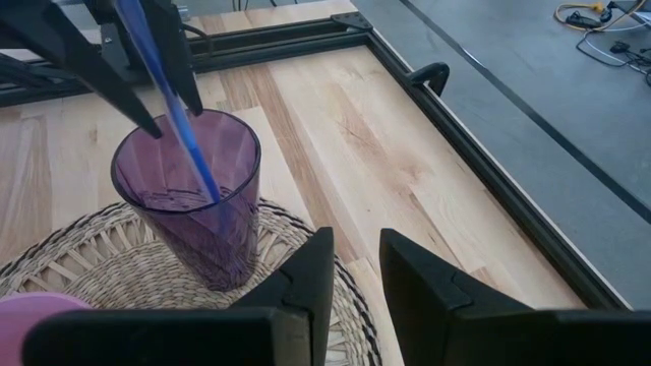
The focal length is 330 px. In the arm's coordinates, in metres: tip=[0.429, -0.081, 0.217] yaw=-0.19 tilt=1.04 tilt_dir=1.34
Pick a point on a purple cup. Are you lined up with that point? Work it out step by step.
Purple cup: at (206, 230)
Going straight down, the gripper lands: below the picture
Offset right in the picture ≈ -0.079 m
Offset up in the picture ≈ 0.052 m
Picture right, in the arm's axes = (cos(yaw), sin(yaw)) = (cos(-0.19), sin(-0.19)) = (0.982, -0.189)
Picture up, in the arm's axes = (-sin(yaw), cos(yaw)) = (0.189, 0.982)
Move = offset right × picture right + offset up × picture up = -0.079 × (0.982, -0.189) + 0.052 × (0.189, 0.982) = (-0.068, 0.066) m
Goal = tip + move = (0.429, -0.081) + (-0.068, 0.066) = (0.361, -0.015) m
Length of the move = √((-0.068)² + 0.066²) = 0.095 m
Lined up (within 0.02 m)? 0.095 ≥ 0.02, so no
